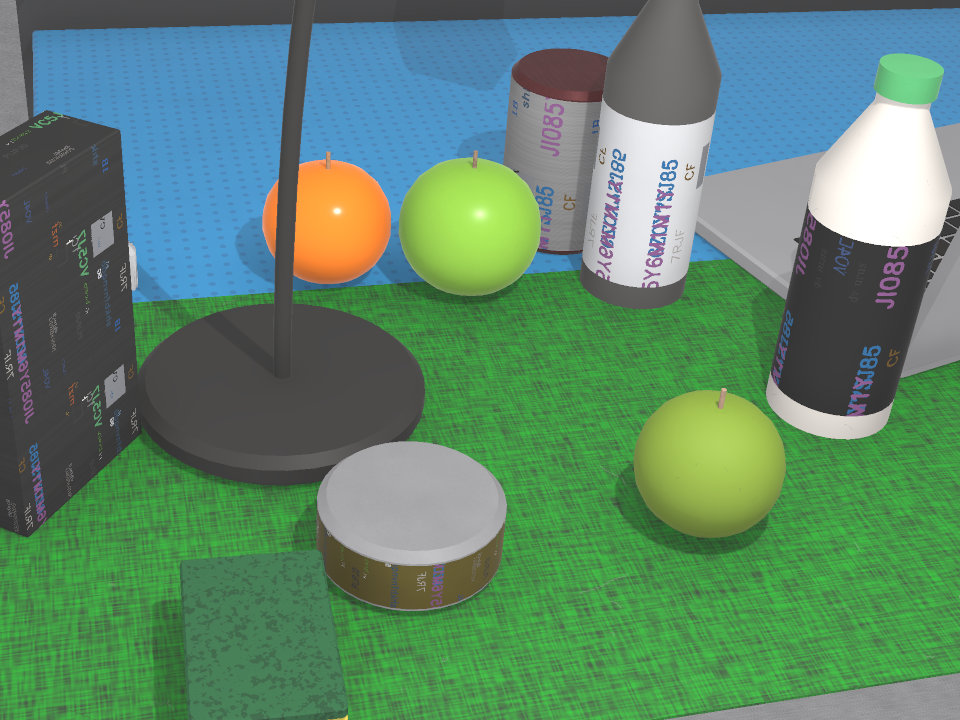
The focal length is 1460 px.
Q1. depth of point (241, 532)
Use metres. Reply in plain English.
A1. That's 0.674 m.

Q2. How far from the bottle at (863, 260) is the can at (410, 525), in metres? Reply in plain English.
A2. About 0.260 m, straight-line.

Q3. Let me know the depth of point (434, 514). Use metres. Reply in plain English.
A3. The depth is 0.640 m.

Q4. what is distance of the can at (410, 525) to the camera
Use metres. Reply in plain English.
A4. 0.633 m or so.

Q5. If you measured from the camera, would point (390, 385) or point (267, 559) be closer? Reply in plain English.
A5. Pretty sure it's point (267, 559).

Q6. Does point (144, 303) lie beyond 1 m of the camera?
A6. no

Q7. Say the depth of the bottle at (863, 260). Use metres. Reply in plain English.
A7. It's 0.711 m away.

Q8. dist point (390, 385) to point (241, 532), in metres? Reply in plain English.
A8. Roughly 0.119 m in a straight line.

